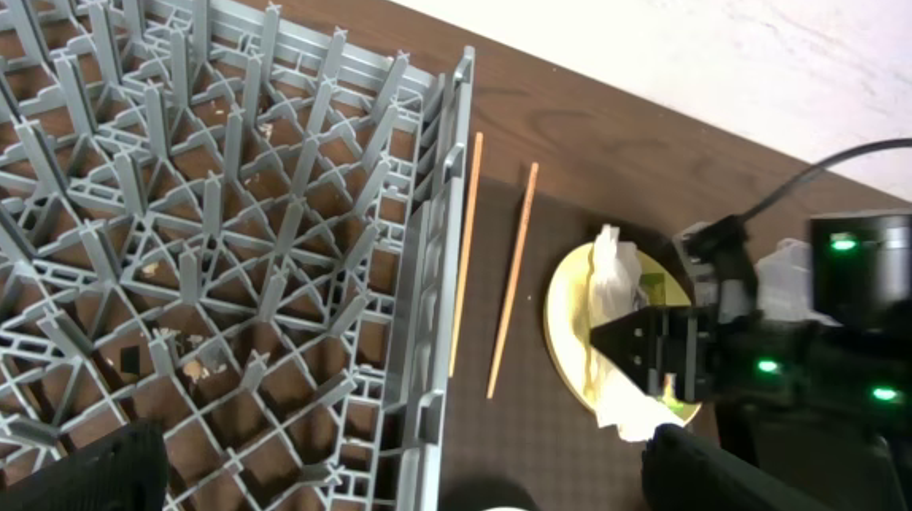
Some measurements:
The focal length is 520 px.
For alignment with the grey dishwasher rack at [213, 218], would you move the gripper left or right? left
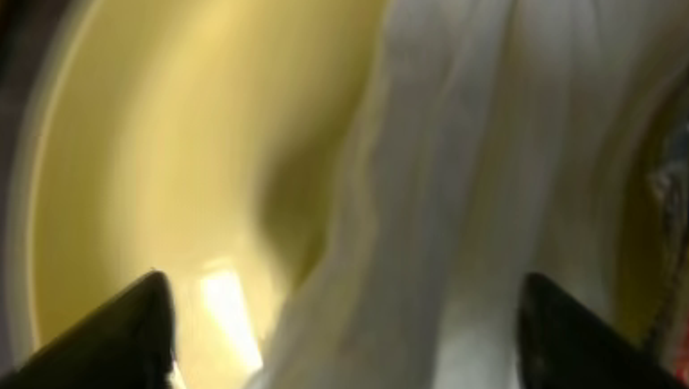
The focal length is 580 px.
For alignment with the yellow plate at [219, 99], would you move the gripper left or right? left
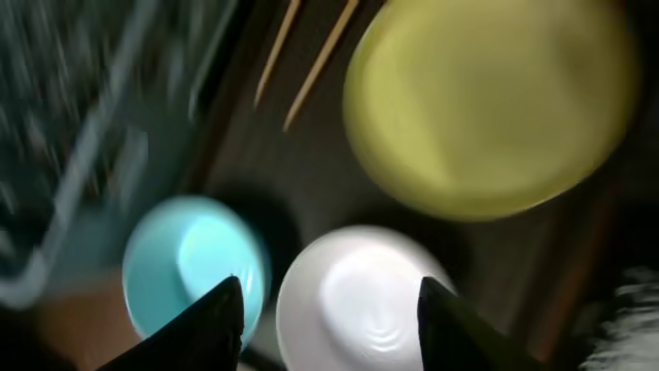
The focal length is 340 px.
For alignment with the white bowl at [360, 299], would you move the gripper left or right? right
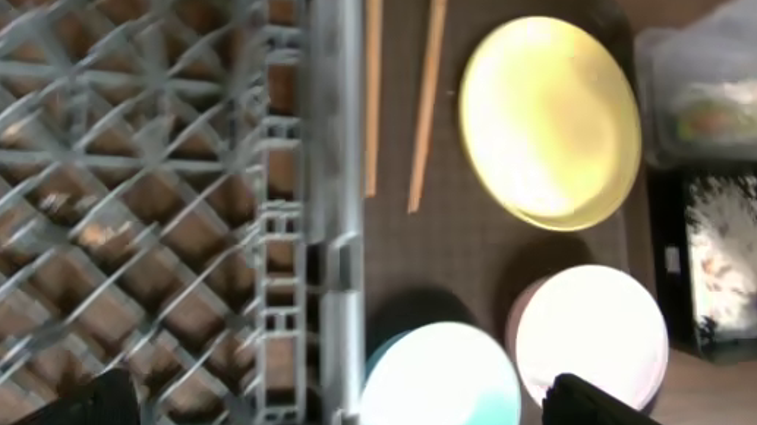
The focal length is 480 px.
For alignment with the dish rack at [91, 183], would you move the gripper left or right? left
